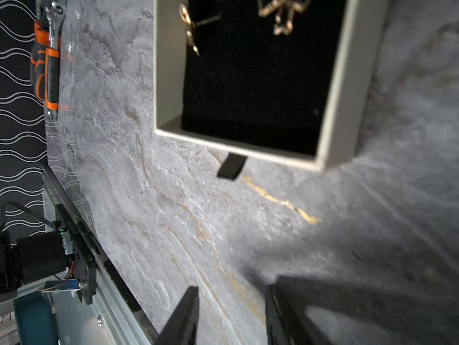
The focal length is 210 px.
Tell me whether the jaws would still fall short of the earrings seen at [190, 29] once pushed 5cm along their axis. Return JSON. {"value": false}
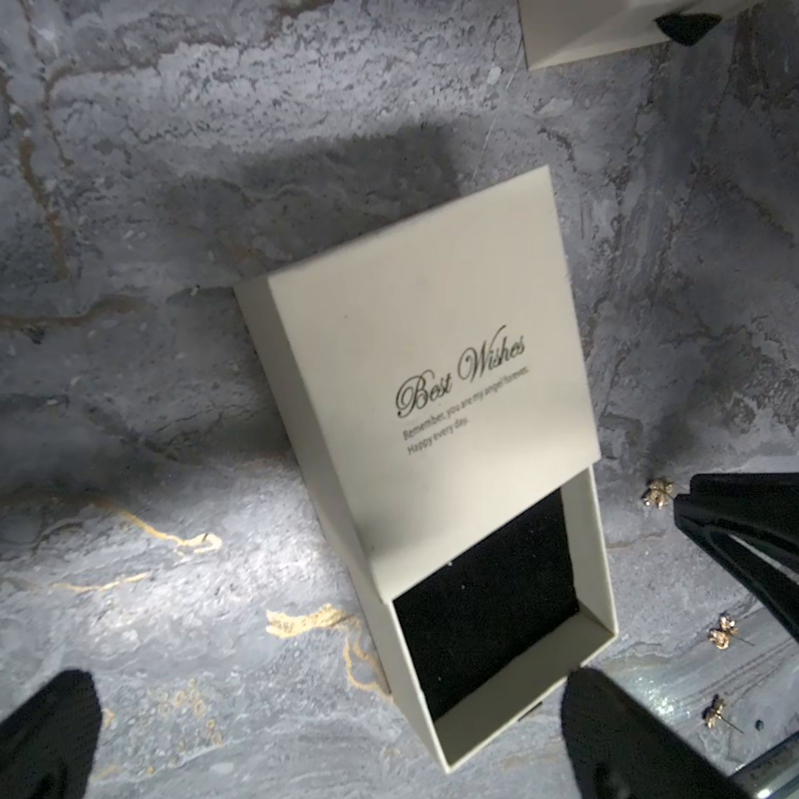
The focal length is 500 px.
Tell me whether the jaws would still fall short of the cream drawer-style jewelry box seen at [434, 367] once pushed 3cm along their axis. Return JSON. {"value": true}
